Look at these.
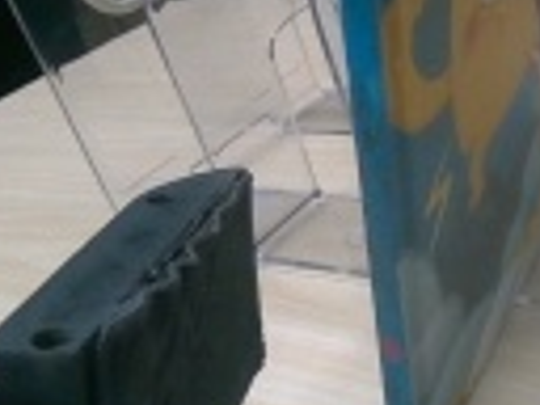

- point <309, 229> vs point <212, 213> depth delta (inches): 11.8
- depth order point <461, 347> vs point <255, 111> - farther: point <255, 111>
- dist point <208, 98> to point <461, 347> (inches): 6.0
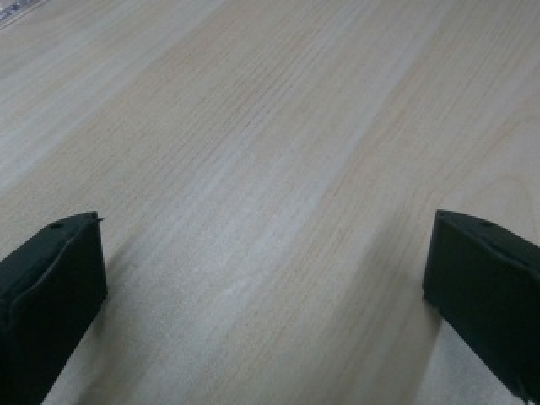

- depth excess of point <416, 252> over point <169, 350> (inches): 0.8
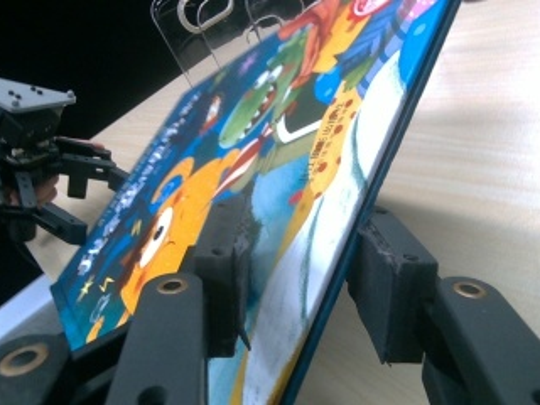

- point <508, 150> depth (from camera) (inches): 8.6
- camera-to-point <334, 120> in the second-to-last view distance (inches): 5.4
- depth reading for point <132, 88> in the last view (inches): 58.0
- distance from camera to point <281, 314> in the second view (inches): 4.0
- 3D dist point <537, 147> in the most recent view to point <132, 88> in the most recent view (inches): 59.5
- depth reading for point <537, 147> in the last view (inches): 8.4
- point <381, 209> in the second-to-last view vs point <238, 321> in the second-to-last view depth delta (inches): 0.8
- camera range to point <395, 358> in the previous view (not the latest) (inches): 3.9
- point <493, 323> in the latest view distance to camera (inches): 2.3
